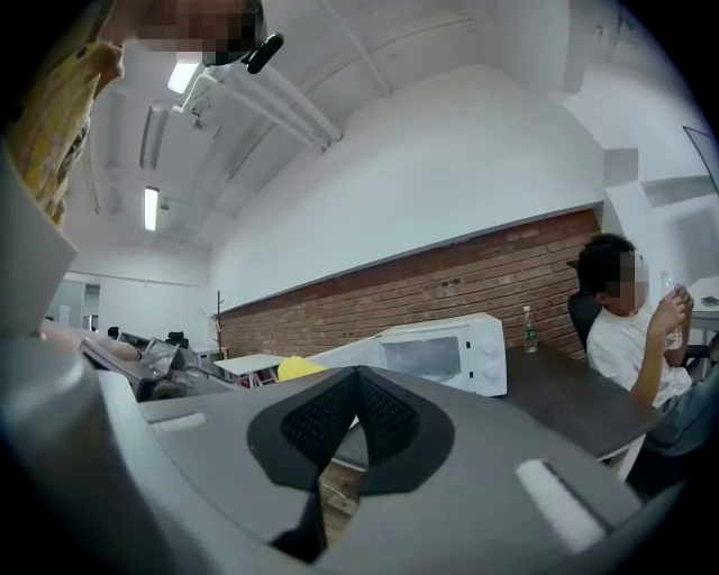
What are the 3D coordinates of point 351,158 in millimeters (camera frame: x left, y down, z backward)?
(74, -1086, -1261)

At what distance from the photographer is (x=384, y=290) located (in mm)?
1159

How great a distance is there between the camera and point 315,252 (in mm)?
1361

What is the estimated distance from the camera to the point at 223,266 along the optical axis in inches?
105.16

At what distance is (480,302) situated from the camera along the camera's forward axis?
0.848 meters

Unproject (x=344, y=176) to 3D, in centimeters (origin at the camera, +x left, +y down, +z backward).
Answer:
(12.9, -90.6, -127.6)

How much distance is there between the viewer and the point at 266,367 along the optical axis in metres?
1.327

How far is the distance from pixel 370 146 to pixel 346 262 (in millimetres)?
1001

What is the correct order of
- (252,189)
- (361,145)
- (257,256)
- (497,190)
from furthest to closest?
(252,189) > (257,256) > (361,145) > (497,190)

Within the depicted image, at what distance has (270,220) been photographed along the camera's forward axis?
5.999ft

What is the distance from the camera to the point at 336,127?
1.282m

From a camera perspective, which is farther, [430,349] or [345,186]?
[345,186]

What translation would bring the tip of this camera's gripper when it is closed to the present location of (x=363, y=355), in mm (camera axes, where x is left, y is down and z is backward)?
(-20, 185, -440)

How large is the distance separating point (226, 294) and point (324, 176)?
250.1 centimetres

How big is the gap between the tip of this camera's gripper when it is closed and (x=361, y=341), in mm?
466

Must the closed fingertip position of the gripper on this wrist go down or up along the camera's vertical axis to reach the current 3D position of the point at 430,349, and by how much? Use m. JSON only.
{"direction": "down", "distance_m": 0.187}

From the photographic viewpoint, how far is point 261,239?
1894 millimetres

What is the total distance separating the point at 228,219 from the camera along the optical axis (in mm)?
2669

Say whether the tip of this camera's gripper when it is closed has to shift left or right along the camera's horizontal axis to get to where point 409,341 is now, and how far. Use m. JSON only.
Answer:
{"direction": "right", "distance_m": 0.195}

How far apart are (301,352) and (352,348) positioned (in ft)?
4.118

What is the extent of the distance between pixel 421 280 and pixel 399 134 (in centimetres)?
114.7

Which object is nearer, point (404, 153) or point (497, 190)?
point (497, 190)

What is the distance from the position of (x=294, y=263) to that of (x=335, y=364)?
1242 mm

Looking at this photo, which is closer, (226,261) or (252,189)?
(252,189)

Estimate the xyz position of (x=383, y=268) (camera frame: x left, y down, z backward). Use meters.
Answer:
(-0.168, -0.113, -1.177)

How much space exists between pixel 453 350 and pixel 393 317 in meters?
0.586

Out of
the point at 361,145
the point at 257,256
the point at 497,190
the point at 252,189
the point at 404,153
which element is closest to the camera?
the point at 497,190
